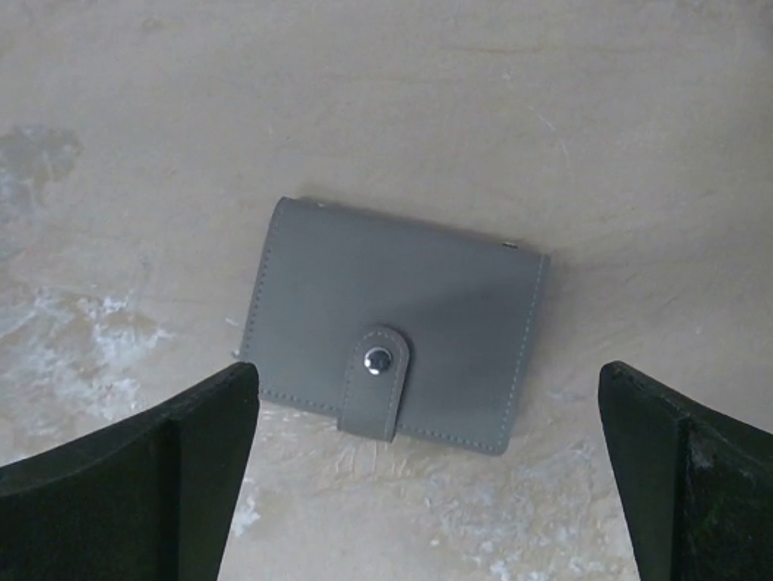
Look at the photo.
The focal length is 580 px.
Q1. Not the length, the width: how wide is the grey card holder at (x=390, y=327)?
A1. About 10cm

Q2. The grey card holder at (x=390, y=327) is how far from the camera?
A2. About 21cm

